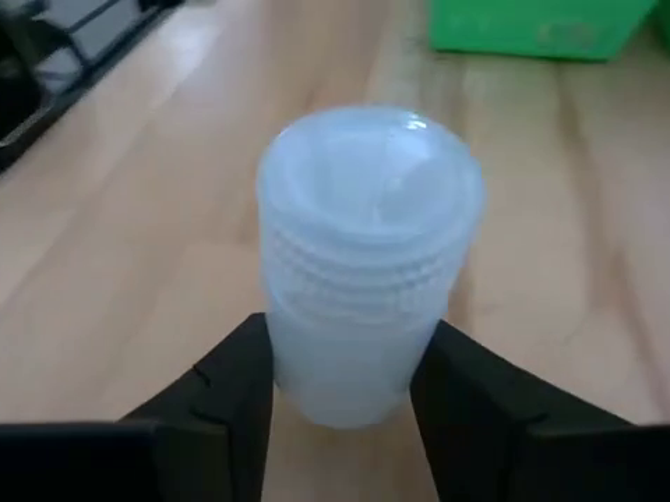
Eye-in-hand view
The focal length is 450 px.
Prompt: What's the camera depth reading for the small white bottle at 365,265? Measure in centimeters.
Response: 5.7 cm

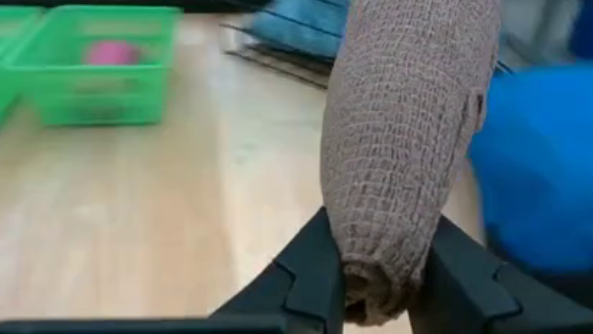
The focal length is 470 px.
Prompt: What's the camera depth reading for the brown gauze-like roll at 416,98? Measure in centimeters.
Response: 9.2 cm

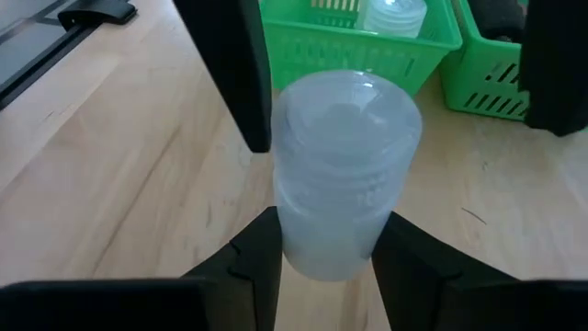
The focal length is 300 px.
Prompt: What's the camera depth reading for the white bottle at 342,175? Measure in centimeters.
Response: 5.6 cm

